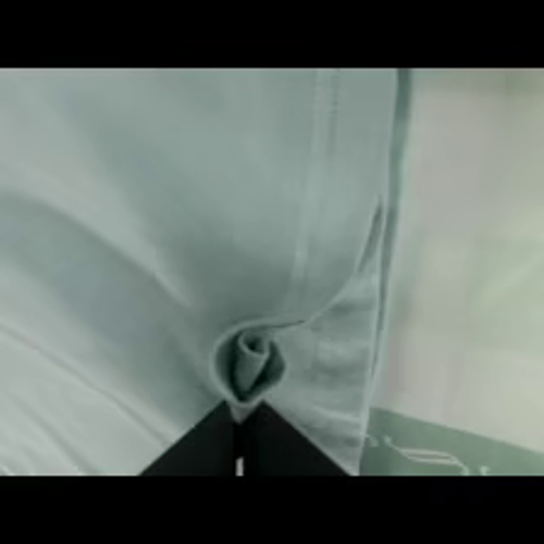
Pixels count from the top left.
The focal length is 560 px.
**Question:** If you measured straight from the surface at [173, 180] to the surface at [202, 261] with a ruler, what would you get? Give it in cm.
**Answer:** Around 3.2 cm.

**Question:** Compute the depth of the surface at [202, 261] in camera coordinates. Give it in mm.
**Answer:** About 214 mm from the camera.

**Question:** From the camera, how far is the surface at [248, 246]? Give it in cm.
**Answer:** 20.3 cm, roughly.

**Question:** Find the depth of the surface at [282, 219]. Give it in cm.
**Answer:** About 19.3 cm.

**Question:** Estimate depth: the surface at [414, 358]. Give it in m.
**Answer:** That's 0.202 m.

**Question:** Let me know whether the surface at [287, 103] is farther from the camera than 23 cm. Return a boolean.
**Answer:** False

